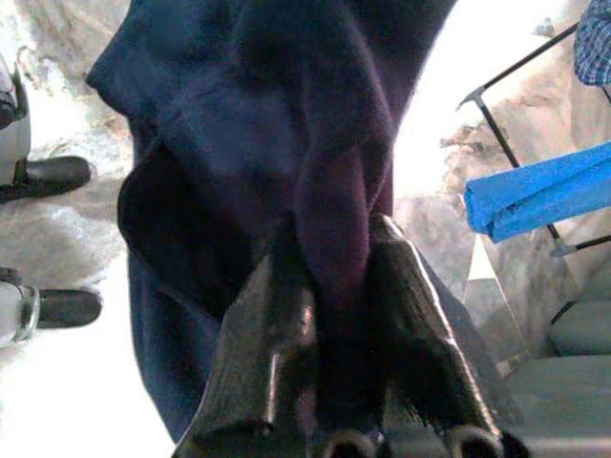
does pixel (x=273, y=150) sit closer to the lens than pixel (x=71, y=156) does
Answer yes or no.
yes
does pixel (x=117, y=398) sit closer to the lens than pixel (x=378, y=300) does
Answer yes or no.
no
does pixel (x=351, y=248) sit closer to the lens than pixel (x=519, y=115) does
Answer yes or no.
yes
